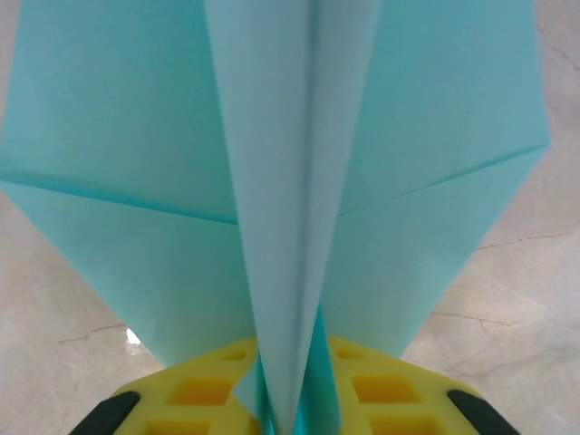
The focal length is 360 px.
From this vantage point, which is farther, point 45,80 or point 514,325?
point 514,325

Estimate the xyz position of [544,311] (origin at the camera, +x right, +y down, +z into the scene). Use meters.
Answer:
(0.070, 0.025, 0.096)

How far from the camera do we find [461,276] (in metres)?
0.090

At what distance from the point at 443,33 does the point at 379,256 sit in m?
0.049

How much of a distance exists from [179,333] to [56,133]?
0.173ft

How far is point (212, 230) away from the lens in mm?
79

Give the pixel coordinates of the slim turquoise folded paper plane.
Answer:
(290, 181)

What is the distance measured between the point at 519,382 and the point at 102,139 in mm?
129

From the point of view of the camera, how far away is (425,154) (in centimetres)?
7.6

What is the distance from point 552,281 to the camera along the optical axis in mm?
92

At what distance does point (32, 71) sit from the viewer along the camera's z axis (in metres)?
0.065

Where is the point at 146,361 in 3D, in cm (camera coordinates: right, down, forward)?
(-3.6, 3.7, 9.1)

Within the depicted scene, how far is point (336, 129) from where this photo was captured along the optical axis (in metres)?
0.071

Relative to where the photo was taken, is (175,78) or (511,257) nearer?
(175,78)

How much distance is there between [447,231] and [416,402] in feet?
0.133

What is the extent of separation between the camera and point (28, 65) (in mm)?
65

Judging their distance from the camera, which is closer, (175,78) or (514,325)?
(175,78)

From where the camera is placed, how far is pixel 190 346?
0.090m
